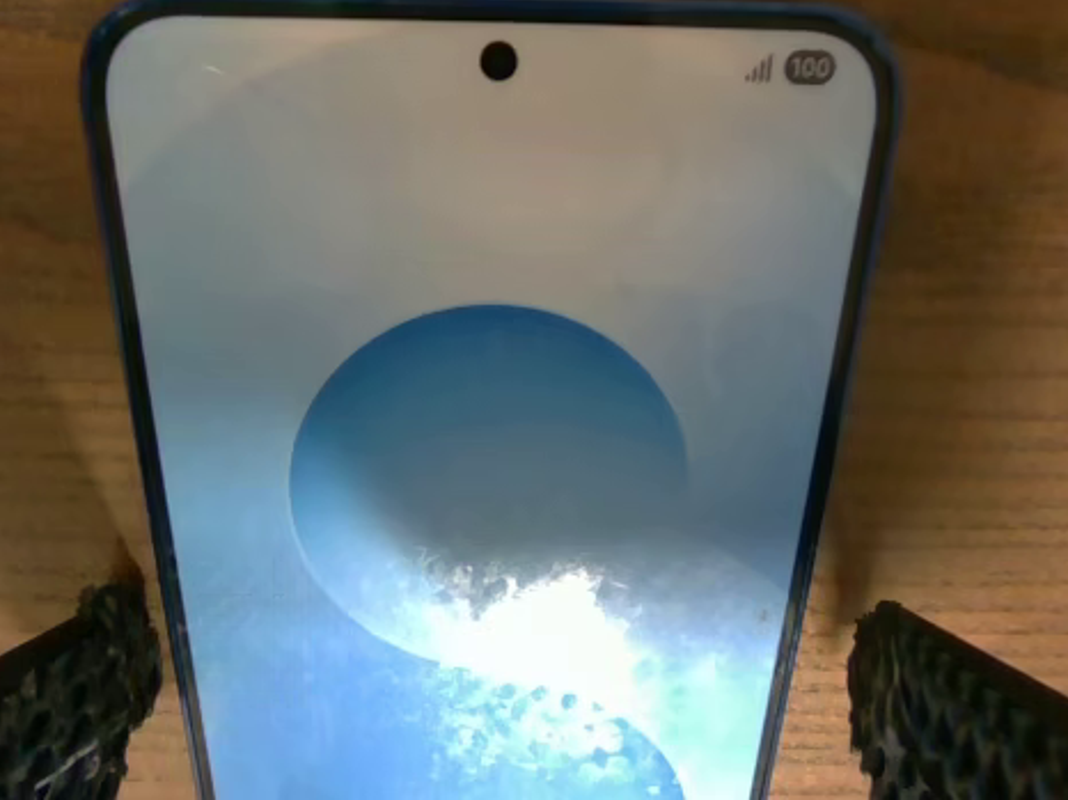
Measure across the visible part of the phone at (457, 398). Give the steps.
Actual span ≈ 8.3 cm
Opposite edges: (132, 393), (840, 405)
Span in pixels = sqrt((840 - 132)^2 + (405 - 393)^2) = 708 px
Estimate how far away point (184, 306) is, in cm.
8.1
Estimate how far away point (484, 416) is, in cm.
8.5
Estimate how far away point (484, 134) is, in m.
0.08
